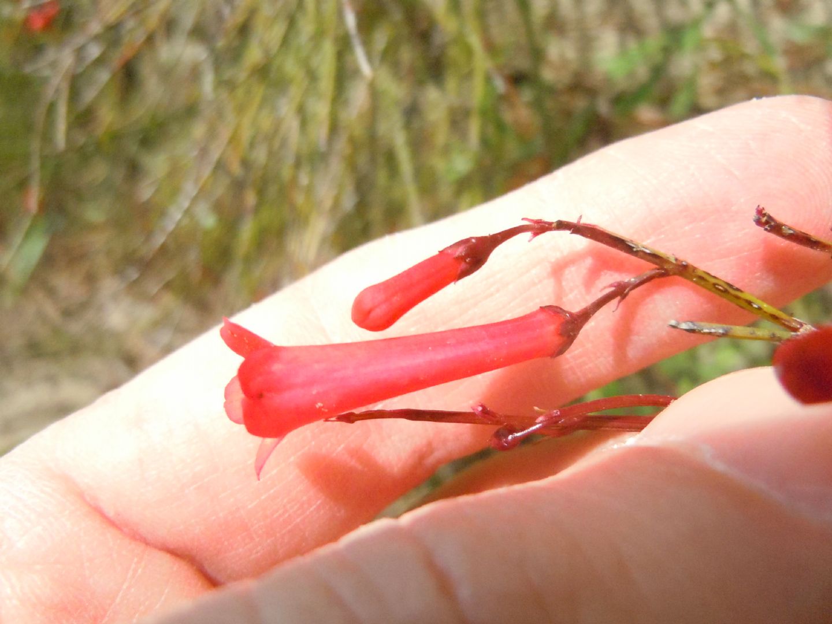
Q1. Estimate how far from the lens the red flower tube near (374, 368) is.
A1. About 69 mm.

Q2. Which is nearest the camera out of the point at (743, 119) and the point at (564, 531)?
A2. The point at (564, 531).

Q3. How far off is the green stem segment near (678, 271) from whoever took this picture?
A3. About 74 mm.

